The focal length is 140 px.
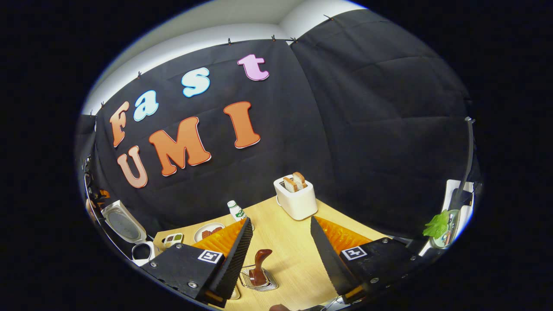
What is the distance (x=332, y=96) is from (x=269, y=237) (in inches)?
39.94

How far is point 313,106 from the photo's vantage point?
99.4 centimetres

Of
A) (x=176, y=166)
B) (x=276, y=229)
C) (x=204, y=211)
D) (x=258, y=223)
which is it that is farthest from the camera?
(x=204, y=211)

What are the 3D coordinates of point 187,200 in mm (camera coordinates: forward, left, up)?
(760, 618, -325)

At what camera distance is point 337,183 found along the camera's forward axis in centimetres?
104.3

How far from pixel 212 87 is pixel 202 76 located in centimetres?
13.5

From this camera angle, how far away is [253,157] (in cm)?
89.9

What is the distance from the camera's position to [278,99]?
904 mm

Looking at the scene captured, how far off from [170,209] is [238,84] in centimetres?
112.1

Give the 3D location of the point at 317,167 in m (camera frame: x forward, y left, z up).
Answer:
(1.065, -0.312, -0.085)

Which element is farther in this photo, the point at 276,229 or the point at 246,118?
the point at 246,118

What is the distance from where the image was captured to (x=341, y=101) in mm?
776

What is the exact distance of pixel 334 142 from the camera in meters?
0.965

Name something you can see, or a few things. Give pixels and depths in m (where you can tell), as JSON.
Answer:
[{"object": "pale wall", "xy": [242, 26]}, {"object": "light wood table", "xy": [293, 255], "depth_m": 0.357}, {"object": "black cloth wall", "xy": [367, 129], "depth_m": 0.682}]

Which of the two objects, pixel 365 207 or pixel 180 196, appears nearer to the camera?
pixel 180 196

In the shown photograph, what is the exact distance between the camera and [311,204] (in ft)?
1.750

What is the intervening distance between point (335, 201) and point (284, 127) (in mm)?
853

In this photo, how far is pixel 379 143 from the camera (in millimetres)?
637
